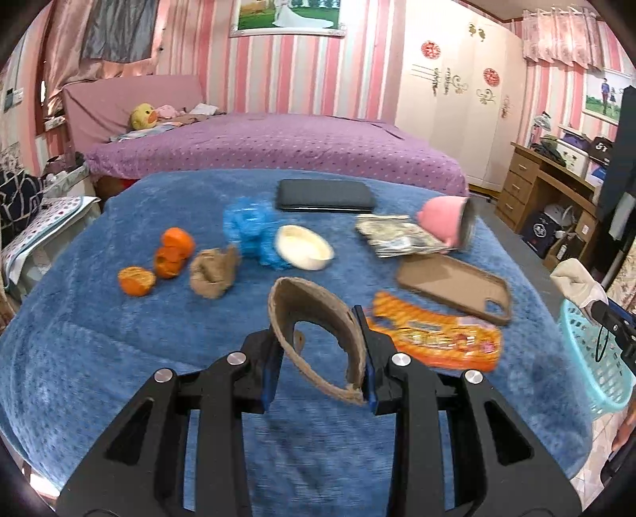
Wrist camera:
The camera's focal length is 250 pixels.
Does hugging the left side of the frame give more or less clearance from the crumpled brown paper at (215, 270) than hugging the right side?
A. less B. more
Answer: A
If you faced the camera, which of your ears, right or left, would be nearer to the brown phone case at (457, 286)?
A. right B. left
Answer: B
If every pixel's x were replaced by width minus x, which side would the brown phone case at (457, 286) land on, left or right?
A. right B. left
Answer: B
